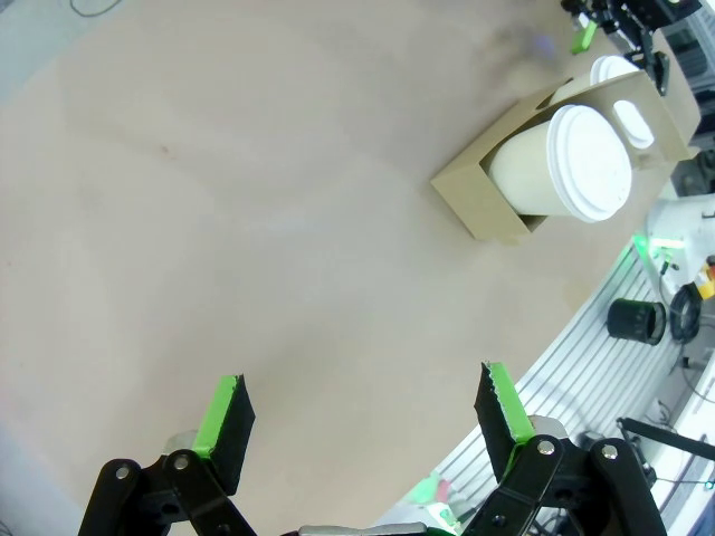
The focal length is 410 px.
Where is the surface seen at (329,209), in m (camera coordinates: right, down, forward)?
(-0.027, -0.061, 0.378)

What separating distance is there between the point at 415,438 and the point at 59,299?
0.386 m

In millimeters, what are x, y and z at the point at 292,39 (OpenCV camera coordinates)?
(-66, -238, 361)

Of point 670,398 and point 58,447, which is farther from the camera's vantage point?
point 670,398

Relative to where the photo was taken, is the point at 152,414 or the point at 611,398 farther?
the point at 611,398

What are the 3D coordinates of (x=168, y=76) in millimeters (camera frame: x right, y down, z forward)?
(-181, -190, 328)

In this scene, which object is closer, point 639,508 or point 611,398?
point 639,508

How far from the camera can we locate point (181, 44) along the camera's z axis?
0.330 metres

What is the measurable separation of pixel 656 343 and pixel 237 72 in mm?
789

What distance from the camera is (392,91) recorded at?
0.394 m

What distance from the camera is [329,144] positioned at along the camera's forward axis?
37.6 cm

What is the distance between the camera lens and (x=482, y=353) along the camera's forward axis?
1.414 ft

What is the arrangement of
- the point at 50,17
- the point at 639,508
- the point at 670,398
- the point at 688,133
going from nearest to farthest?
1. the point at 639,508
2. the point at 50,17
3. the point at 688,133
4. the point at 670,398

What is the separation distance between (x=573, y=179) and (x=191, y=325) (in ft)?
1.092

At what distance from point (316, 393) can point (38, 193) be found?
0.336m

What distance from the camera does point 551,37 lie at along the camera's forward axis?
1.510 feet

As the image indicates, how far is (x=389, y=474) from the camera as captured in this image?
0.403 m

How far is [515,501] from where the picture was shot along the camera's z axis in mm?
72

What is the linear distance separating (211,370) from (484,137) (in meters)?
0.356

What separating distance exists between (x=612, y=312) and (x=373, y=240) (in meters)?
0.568

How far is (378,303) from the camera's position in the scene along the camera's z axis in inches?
15.52

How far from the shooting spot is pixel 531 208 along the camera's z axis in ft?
1.020

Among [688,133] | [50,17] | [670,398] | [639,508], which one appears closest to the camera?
[639,508]
